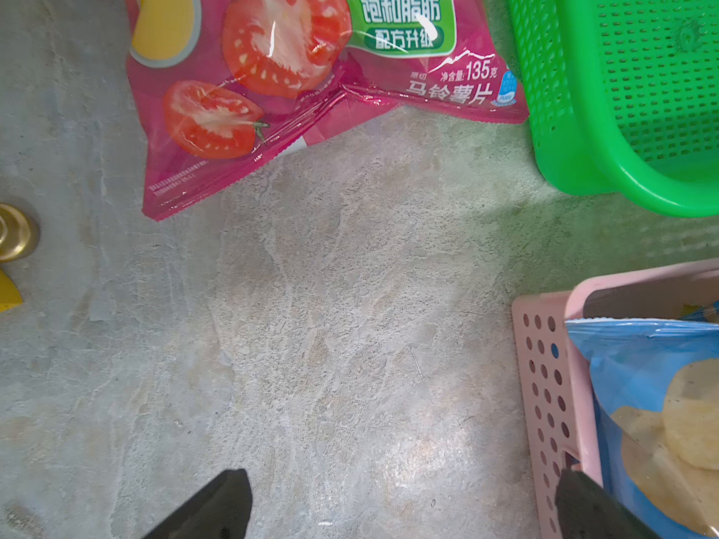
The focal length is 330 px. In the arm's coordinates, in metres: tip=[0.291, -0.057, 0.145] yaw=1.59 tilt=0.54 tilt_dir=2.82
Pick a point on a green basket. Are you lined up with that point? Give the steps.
Green basket: pixel (711, 94)
Spot straight below the gripper: (367, 378)
Error right in the image ≈ 0.288 m
Error up in the image ≈ 0.211 m
Image right, in the arm's axes = (cos(yaw), sin(yaw)) = (cos(1.59), sin(1.59)) = (-0.019, 1.000)
Image up, in the arm's axes = (-sin(yaw), cos(yaw)) = (-1.000, -0.019)
Move = error right × image right + error up × image up = 0.288 × (-0.019, 1.000) + 0.211 × (-1.000, -0.019) = (-0.216, 0.284) m
New position = tip + move = (0.291, -0.057) + (-0.216, 0.284) = (0.075, 0.227) m
Length of the move = √((-0.216)² + 0.284²) = 0.357 m
Lined up (within 0.02 m)? 0.357 ≥ 0.02, so no
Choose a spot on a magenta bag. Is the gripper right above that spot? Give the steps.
Magenta bag: pixel (263, 65)
Spot straight below the gripper: (367, 378)
Error right in the image ≈ -0.049 m
Error up in the image ≈ 0.140 m
Image right, in the arm's axes = (cos(yaw), sin(yaw)) = (cos(1.59), sin(1.59)) = (-0.019, 1.000)
Image up, in the arm's axes = (-sin(yaw), cos(yaw)) = (-1.000, -0.019)
Move = error right × image right + error up × image up = -0.049 × (-0.019, 1.000) + 0.140 × (-1.000, -0.019) = (-0.139, -0.052) m
New position = tip + move = (0.291, -0.057) + (-0.139, -0.052) = (0.152, -0.109) m
Length of the move = √((-0.139)² + (-0.052)²) = 0.148 m
Lined up (within 0.02 m)? 0.148 ≥ 0.02, so no
